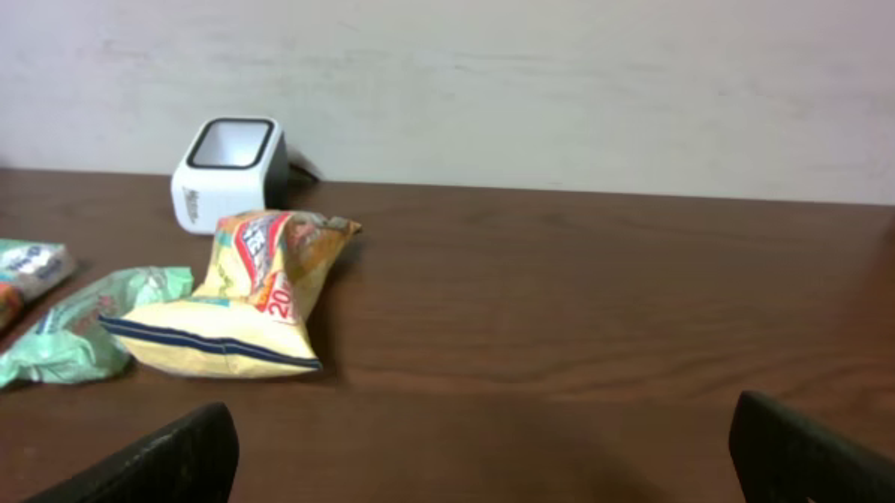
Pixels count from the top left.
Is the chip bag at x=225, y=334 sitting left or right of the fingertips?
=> Left, as far as I can tell.
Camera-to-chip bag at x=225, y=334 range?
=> I'd say 11.2 inches.
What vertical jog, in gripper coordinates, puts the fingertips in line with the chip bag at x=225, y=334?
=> Go 3.3 inches down.
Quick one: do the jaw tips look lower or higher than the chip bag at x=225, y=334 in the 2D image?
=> In the 2D image, the jaw tips appear lower than the chip bag at x=225, y=334.
